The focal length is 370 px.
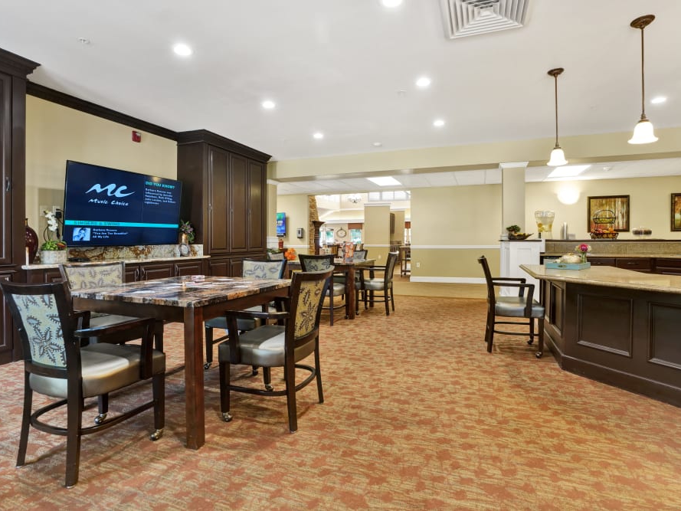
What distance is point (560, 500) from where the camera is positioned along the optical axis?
1.56 meters

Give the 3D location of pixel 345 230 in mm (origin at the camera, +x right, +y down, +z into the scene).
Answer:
(240, -1397, 20364)

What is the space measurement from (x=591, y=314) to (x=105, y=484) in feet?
11.4

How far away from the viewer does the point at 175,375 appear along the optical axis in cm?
303

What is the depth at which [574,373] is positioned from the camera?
3134 millimetres

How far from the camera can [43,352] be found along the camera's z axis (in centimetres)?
168

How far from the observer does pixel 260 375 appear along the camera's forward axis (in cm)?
307

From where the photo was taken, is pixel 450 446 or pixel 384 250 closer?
pixel 450 446

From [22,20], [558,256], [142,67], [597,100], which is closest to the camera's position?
[22,20]

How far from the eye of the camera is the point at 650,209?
8517mm

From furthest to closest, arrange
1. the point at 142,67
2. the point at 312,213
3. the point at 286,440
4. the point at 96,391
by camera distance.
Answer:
the point at 312,213 > the point at 142,67 > the point at 286,440 > the point at 96,391

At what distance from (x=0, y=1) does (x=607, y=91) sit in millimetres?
5674

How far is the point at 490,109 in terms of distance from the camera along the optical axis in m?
4.75

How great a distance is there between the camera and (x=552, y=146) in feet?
19.7

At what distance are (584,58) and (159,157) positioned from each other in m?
5.48

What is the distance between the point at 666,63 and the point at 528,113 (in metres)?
1.49

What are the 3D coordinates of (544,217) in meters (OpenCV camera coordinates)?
(3.46, -0.65, 6.28)

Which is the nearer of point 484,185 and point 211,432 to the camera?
point 211,432

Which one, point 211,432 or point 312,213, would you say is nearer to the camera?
point 211,432

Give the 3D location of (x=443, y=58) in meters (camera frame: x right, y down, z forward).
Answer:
(0.96, -1.84, 3.45)

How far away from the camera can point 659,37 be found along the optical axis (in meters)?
3.10

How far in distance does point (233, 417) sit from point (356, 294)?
378 centimetres

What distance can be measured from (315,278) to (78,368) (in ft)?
4.08
